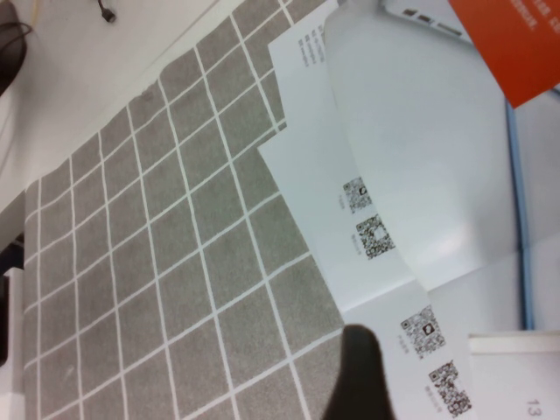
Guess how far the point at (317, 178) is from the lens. 11.8 in
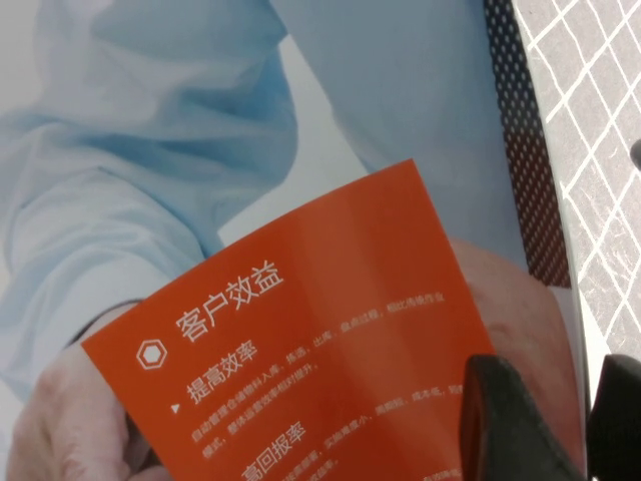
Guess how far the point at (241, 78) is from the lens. 8.3 in
